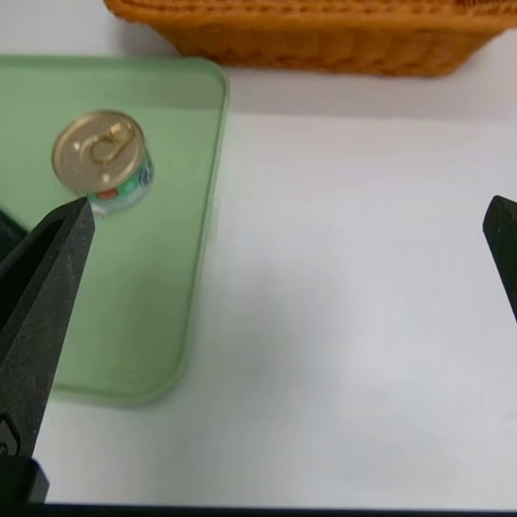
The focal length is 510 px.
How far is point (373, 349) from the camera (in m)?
0.314
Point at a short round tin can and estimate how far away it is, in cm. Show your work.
Position in the image: (103, 166)
Edges: (70, 125), (145, 193)
Apparent size = √((145 - 70)² + (193 - 125)²) = 101 px
Real size ≈ 7.1 cm
Depth = focal length × real size / apparent size = 510 × 7.1 / 101 = 35.9 cm
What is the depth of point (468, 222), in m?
0.344
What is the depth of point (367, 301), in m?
0.327
